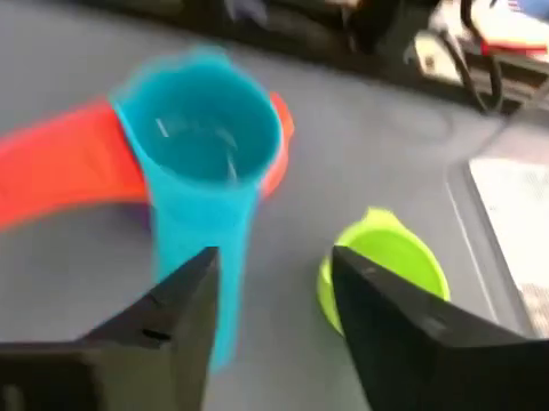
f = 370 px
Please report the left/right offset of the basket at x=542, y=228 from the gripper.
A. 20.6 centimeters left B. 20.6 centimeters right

B. 20.6 centimeters right

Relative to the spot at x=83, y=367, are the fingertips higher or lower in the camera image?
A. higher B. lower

A. higher

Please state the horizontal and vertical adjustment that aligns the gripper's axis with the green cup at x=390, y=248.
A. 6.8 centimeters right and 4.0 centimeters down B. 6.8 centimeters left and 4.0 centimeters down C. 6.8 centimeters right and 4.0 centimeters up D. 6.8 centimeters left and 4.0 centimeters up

A. 6.8 centimeters right and 4.0 centimeters down

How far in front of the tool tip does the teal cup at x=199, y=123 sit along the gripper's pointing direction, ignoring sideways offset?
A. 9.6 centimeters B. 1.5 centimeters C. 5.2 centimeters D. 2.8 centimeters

A. 9.6 centimeters

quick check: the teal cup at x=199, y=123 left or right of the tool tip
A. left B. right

A. left

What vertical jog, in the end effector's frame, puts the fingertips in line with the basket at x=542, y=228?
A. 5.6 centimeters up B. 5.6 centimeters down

B. 5.6 centimeters down

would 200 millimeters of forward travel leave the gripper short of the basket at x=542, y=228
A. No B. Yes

A. No

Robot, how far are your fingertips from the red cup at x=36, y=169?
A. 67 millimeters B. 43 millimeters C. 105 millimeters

C. 105 millimeters

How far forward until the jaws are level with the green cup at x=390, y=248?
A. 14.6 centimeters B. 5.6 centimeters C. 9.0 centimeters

C. 9.0 centimeters

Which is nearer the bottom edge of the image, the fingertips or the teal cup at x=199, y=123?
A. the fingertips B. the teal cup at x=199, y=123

A. the fingertips

